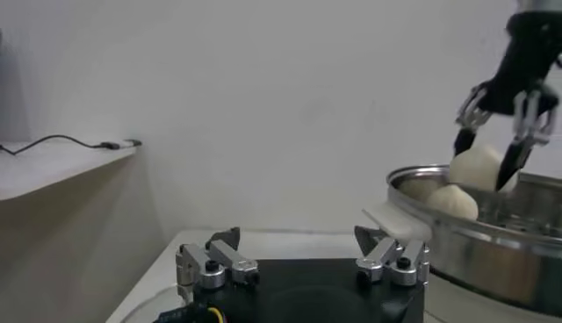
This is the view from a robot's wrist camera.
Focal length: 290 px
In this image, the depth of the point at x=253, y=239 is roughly 68.4 cm.
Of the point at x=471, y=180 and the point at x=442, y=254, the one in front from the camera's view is the point at x=442, y=254.
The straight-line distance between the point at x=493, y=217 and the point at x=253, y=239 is 47.8 cm.
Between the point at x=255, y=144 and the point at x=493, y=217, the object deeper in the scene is the point at x=255, y=144.
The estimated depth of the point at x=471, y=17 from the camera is 59.9 cm.
